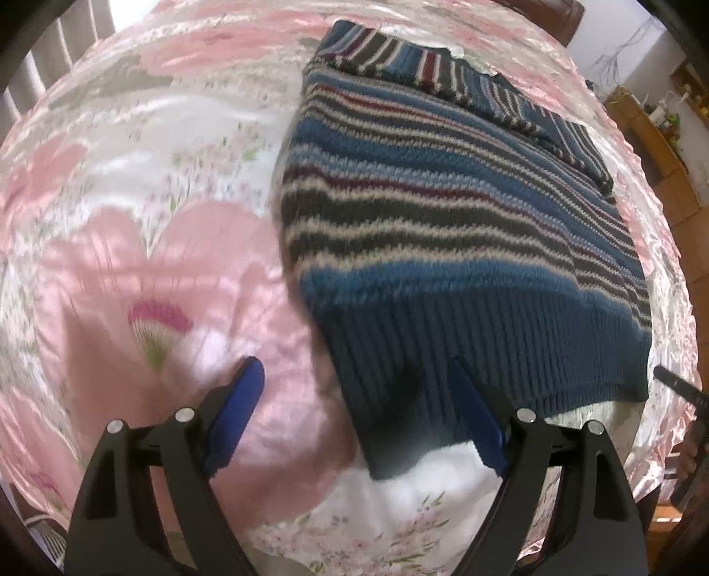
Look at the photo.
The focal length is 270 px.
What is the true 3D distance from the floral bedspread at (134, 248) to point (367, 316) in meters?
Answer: 0.132 m
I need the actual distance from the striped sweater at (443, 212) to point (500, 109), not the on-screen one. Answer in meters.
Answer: 0.276 m
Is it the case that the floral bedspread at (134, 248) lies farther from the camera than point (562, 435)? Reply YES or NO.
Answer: YES
